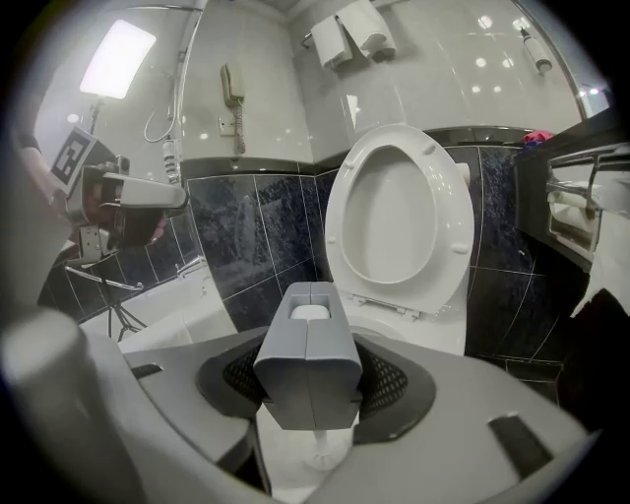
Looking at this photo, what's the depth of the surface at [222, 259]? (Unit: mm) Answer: about 438 millimeters
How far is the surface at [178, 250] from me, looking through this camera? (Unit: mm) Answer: about 634 millimeters
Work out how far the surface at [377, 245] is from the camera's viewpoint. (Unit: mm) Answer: about 365 millimeters
